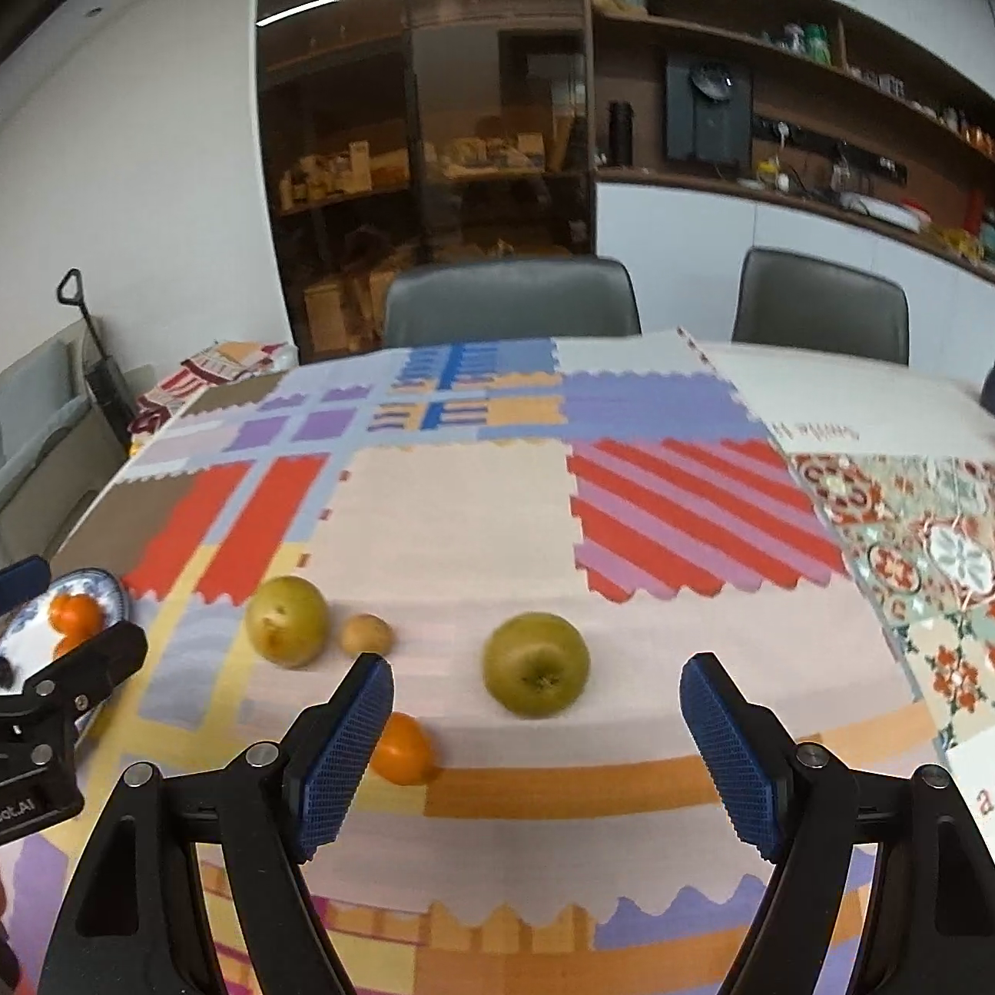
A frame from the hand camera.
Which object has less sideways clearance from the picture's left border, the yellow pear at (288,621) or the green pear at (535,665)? the yellow pear
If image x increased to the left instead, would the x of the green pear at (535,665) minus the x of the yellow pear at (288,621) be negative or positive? negative
